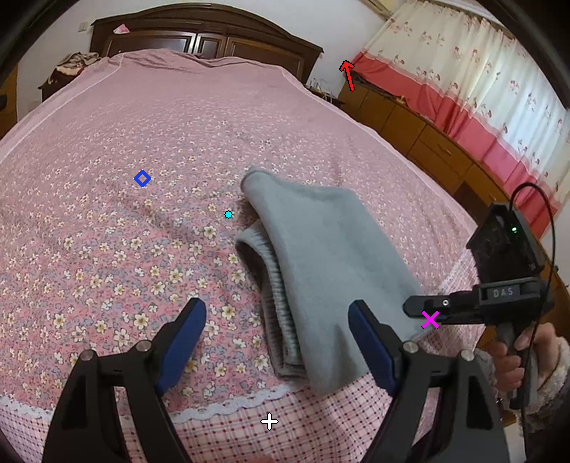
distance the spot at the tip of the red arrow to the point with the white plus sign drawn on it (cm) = 286.2
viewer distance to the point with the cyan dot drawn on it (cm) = 22.5
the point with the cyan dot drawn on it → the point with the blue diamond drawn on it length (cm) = 12.1
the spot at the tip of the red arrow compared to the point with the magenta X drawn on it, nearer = point with the magenta X drawn on it
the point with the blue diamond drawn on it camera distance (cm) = 22.1
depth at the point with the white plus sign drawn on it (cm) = 10.9
